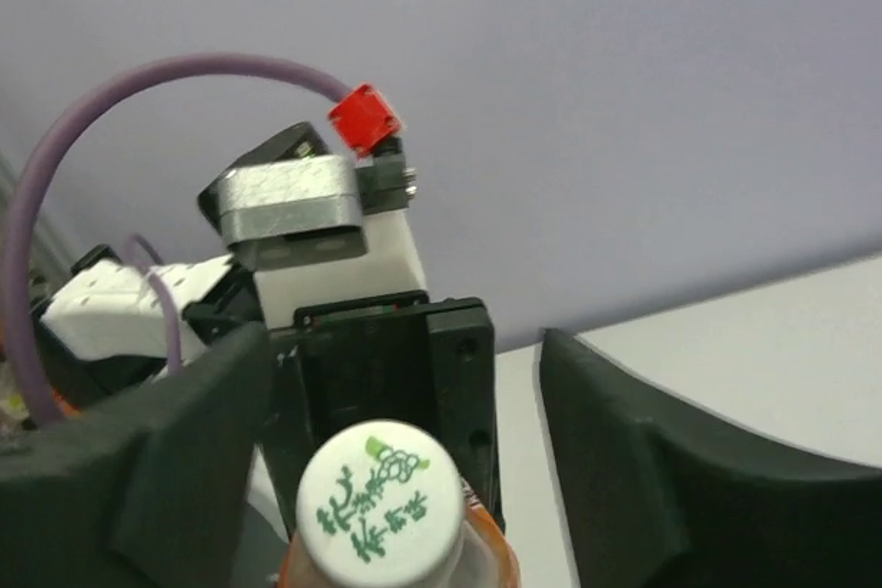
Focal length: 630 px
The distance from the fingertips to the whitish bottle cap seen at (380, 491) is five centimetres.
